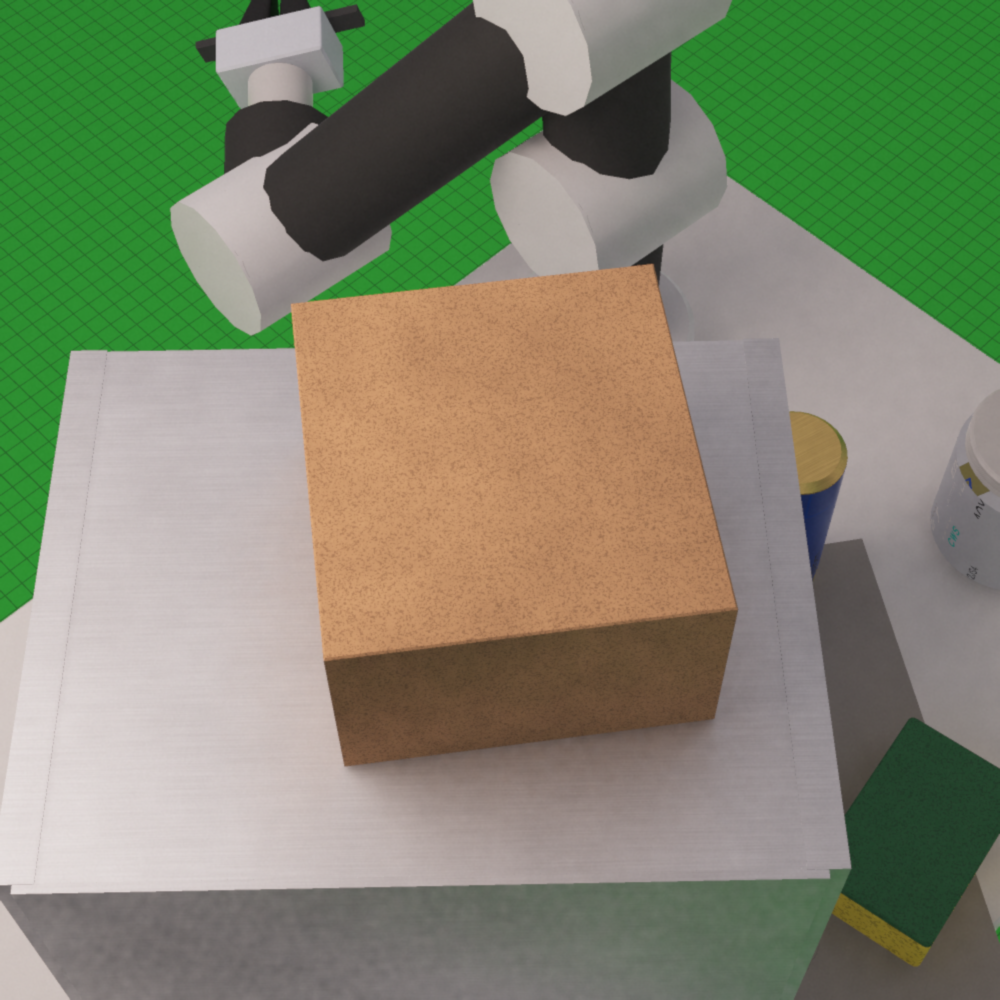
the sponge @ (x=917, y=839) depth estimate (cm)	88.2
the spot at (x=791, y=983)/the box @ (x=508, y=515) farther from lens	spot at (x=791, y=983)
distance from the spot at (x=791, y=983) to the sponge @ (x=917, y=839) (cm)	15.0
the spot at (x=357, y=544) distance from viewpoint (cm)	62.6
lens-to-spot at (x=661, y=278) distance (cm)	109.5
nearer to lens (the spot at (x=684, y=742) / the spot at (x=603, y=37))	spot at (x=684, y=742)
